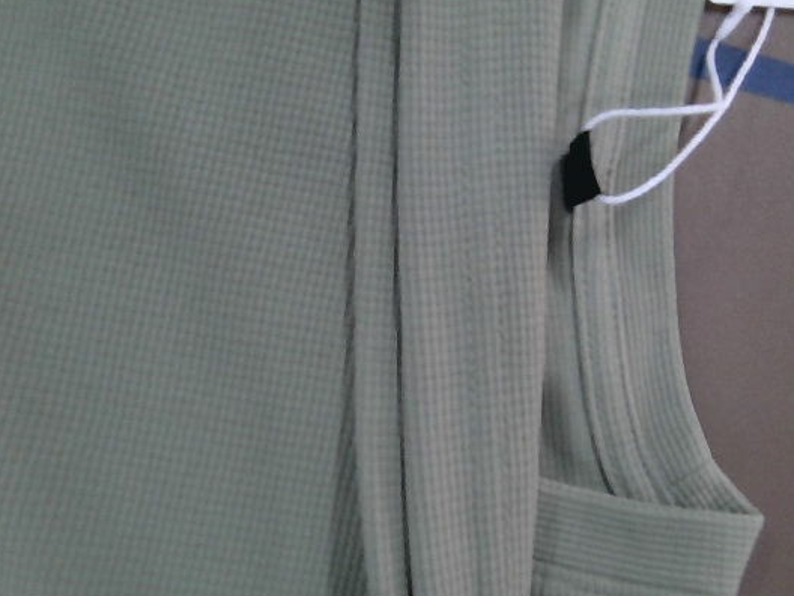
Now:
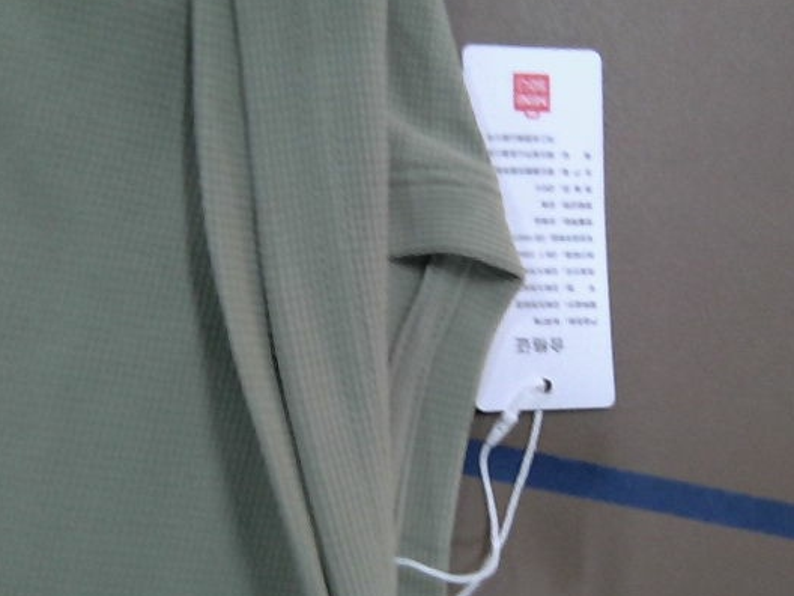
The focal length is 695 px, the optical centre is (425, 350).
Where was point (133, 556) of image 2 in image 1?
[347, 121]
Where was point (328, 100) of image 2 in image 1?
out of view
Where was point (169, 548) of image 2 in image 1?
[385, 115]
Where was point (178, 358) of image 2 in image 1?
out of view
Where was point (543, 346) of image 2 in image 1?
out of view
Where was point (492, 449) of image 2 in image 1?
[719, 45]
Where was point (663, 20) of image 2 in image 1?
out of view
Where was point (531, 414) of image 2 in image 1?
[763, 12]
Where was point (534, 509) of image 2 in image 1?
[765, 117]
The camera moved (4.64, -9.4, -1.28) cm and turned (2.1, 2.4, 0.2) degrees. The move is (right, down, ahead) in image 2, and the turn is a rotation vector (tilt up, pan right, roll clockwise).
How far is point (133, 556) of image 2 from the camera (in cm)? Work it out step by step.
Match in image 1: (347, 121)
Lens distortion: small
Corrected for the turn = (347, 121) rotated by (-2.1, -2.4, -0.2) degrees = (318, 148)
Disparity in y = 148 − 556 = -408 px
Pixels from centre = 148 − 350 = -202 px
Depth = (focal length × move down − pixels from centre × move ahead) ÷ disparity = (695 × (-9.4) − (-202) × (-1.28)) ÷ (-408) = (-6533 − 258.56) ÷ (-408) = -6791.56 ÷ (-408) = 16.6 cm
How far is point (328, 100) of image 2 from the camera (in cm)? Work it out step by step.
Match in image 1: out of view, so can't triangulate
Depth ≈ 17.5 cm
